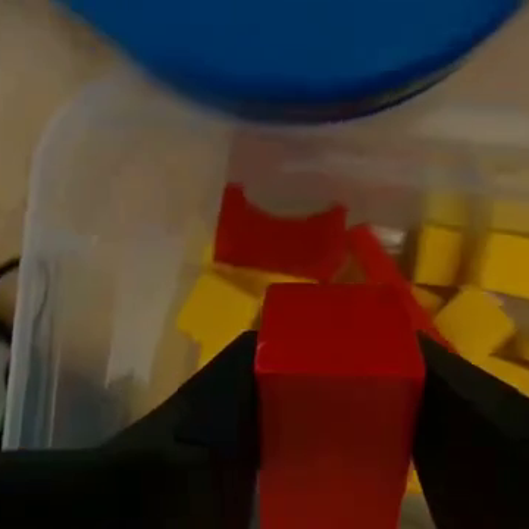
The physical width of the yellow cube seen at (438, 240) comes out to 2.4 centimeters.
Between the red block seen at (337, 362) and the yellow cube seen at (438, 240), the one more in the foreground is the red block.
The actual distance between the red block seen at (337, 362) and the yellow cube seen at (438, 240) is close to 18.6 centimeters.
